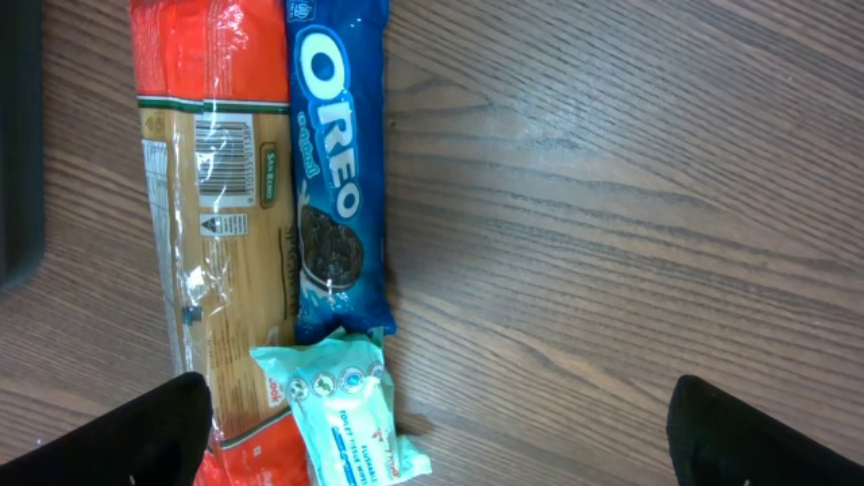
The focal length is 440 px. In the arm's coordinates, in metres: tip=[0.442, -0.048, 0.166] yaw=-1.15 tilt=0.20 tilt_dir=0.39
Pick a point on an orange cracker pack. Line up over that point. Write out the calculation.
Orange cracker pack: pixel (208, 42)
Going straight down, the gripper lands at: (430, 227)
Offset right in the picture: about -0.099 m
Offset up in the picture: about 0.092 m
Picture right, in the arm's axes = (cos(yaw), sin(yaw)) = (cos(-1.15), sin(-1.15)) = (0.408, -0.913)
Picture up, in the arm's axes = (-sin(yaw), cos(yaw)) = (0.913, 0.408)
Move = offset right * picture right + offset up * picture up = -0.099 * (0.408, -0.913) + 0.092 * (0.913, 0.408) = (0.044, 0.128) m
Target = tip + move = (0.442, -0.048) + (0.044, 0.128) = (0.486, 0.080) m
Distance to move = sqrt(0.044^2 + 0.128^2) = 0.135 m
Lined up already (within 0.02 m)? 0.135 >= 0.02, so no
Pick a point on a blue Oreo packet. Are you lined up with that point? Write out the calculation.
Blue Oreo packet: pixel (334, 26)
Going straight down, the gripper lands at: (430, 227)
Offset right in the picture: about -0.046 m
Offset up in the picture: about 0.101 m
Picture right, in the arm's axes = (cos(yaw), sin(yaw)) = (cos(-1.15), sin(-1.15)) = (0.408, -0.913)
Picture up, in the arm's axes = (-sin(yaw), cos(yaw)) = (0.913, 0.408)
Move = offset right * picture right + offset up * picture up = -0.046 * (0.408, -0.913) + 0.101 * (0.913, 0.408) = (0.073, 0.083) m
Target = tip + move = (0.442, -0.048) + (0.073, 0.083) = (0.515, 0.035) m
Distance to move = sqrt(0.073^2 + 0.083^2) = 0.111 m
Lined up (within 0.02 m)? 0.111 >= 0.02, so no
